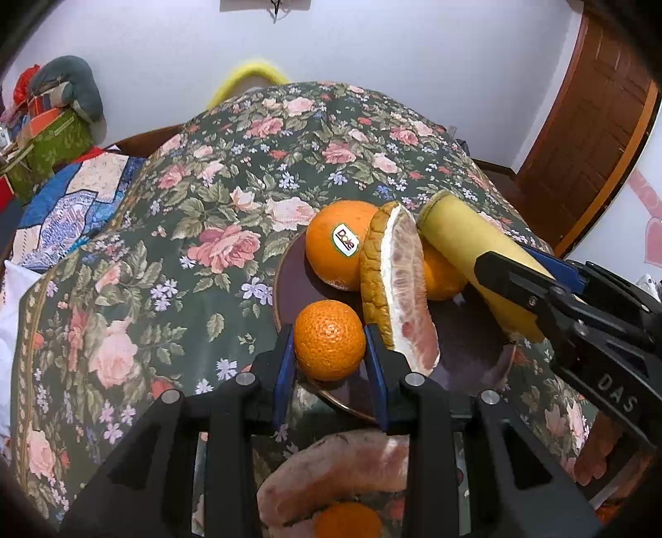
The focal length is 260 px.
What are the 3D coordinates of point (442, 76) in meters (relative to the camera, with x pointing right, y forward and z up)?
(0.649, 1.080, 1.120)

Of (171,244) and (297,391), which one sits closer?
(297,391)

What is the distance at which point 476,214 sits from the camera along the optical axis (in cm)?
13.5

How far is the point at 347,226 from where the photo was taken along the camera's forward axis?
0.518ft

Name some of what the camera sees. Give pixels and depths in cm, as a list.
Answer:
- Dole sticker (341,244): 15.6 cm
- floral tablecloth (123,290): 14.1 cm
- dark round plate (289,285): 17.4 cm
- pomelo wedge (399,285): 13.6 cm
- peeled pomelo segment (335,467): 9.9 cm

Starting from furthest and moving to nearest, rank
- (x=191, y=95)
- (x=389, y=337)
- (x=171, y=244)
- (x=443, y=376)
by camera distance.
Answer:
(x=191, y=95), (x=171, y=244), (x=443, y=376), (x=389, y=337)

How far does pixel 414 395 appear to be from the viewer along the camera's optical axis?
70 millimetres

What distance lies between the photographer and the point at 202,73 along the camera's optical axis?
33.13 inches

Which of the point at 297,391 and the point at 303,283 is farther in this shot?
the point at 303,283

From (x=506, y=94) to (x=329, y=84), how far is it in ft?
5.39

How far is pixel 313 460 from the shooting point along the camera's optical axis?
0.10 metres

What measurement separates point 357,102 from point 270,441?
1.766 feet

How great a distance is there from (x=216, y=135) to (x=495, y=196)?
1.631 ft

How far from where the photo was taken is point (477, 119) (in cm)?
135.1

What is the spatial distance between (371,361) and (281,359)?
34 mm

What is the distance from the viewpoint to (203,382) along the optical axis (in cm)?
12.7

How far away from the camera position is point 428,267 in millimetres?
163

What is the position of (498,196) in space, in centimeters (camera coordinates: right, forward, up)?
(31.0, 38.8, 13.1)
